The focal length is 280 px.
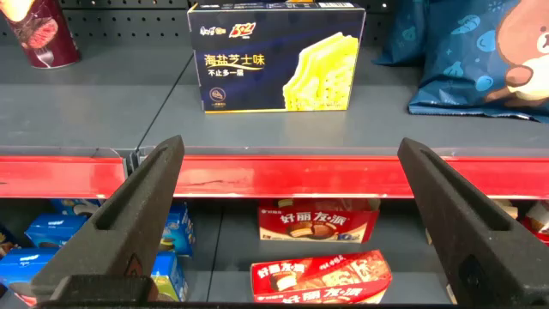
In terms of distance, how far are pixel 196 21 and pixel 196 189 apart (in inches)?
6.47

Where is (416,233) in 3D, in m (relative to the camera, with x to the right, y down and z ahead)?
(0.348, 0.198, 0.684)

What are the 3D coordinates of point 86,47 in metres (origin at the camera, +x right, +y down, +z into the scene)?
(-0.333, -0.187, 0.492)

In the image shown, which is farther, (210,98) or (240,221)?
(240,221)

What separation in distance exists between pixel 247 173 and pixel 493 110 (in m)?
0.282

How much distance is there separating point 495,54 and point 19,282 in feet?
2.532

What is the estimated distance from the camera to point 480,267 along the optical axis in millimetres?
74

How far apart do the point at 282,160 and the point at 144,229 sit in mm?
196

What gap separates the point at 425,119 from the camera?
317 mm

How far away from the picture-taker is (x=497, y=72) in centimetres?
28.6

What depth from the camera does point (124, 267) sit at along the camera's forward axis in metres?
0.071

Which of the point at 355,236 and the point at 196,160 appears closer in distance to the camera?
the point at 196,160

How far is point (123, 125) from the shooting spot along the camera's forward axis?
308 mm

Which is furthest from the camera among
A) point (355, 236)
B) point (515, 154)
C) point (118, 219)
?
point (355, 236)

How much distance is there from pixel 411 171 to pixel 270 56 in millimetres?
223

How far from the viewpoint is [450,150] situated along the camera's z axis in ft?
0.899

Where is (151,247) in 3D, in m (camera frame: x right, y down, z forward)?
(-0.039, 0.030, 0.089)

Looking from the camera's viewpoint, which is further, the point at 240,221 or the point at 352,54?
the point at 240,221

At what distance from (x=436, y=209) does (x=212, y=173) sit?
0.722 feet

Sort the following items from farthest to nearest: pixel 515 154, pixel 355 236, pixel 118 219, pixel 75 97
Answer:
pixel 355 236
pixel 75 97
pixel 515 154
pixel 118 219

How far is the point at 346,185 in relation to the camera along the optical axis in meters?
0.278

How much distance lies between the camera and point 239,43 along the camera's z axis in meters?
0.287

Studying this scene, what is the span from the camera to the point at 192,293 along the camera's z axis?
58.0 cm
